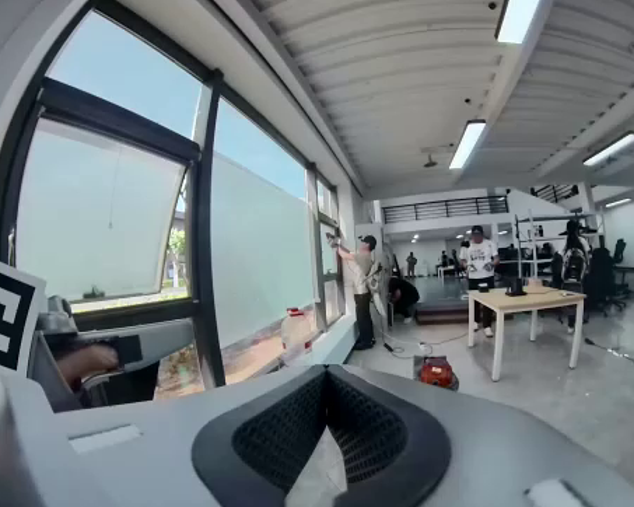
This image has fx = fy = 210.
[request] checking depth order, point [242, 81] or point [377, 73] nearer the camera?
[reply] Point [242, 81].
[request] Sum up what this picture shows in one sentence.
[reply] A wide-angle view over a black gripper shows a bright, open indoor space with large windows on the left, a person reaching up beside them, a red machine on the floor, and other people near a light wooden table.
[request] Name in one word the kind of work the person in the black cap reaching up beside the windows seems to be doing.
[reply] Maintenance
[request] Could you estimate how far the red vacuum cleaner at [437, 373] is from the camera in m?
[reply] 1.17m.
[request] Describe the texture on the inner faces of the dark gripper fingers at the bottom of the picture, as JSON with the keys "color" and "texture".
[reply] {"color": "black", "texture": "mesh-like grid"}
